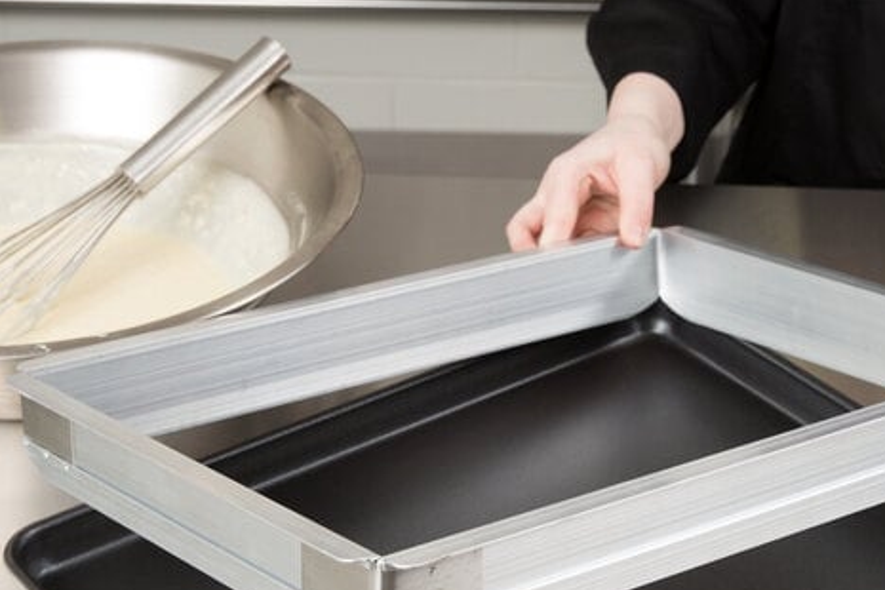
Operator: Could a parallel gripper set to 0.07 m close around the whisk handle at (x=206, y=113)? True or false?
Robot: true
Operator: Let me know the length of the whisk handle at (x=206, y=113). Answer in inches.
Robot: 5.3
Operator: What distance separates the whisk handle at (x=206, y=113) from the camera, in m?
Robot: 1.747
